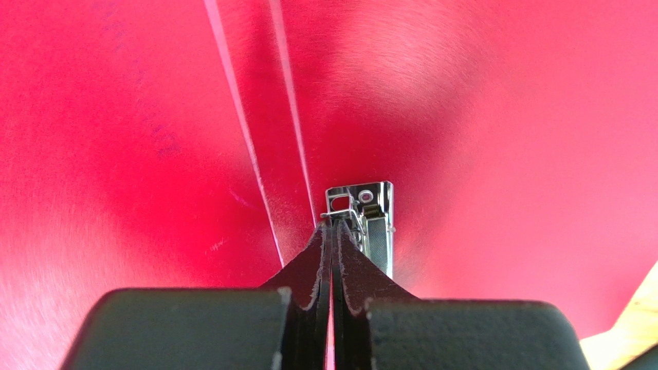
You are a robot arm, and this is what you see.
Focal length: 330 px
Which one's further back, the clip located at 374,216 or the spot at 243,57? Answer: clip located at 374,216
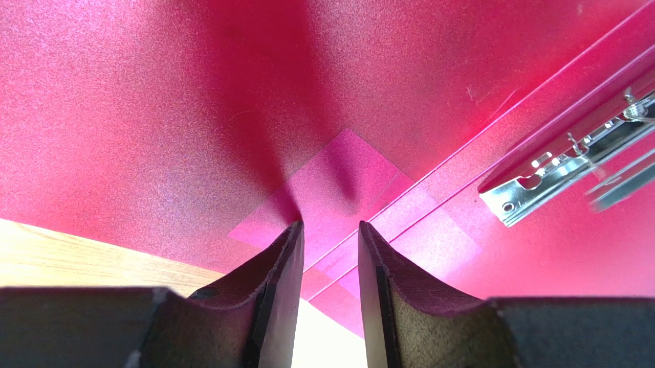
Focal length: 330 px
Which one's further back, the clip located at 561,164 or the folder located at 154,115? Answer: clip
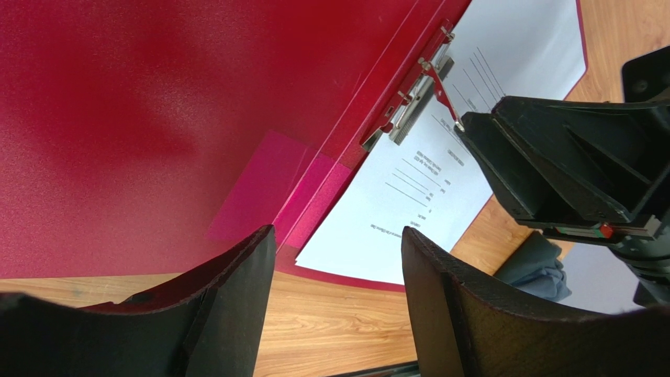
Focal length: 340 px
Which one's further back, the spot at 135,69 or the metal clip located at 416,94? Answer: metal clip located at 416,94
